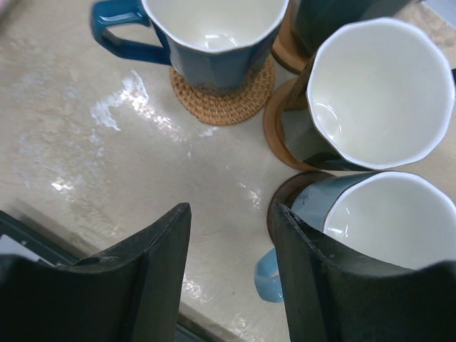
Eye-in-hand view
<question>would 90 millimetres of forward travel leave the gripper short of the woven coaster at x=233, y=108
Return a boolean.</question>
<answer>True</answer>
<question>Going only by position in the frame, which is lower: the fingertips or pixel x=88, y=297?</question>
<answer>Pixel x=88, y=297 is lower in the frame.</answer>
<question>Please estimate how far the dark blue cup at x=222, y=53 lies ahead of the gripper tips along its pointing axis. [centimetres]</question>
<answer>6.3 centimetres forward.</answer>
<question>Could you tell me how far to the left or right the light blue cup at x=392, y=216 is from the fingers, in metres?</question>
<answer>Roughly 0.102 metres to the right.</answer>
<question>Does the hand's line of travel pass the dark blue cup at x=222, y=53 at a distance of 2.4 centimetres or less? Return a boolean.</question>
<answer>False</answer>
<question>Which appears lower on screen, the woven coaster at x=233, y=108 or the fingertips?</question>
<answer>The fingertips are lower in the image.</answer>
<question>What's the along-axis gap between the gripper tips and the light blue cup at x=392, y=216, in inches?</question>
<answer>Around 0.4 inches to go.</answer>
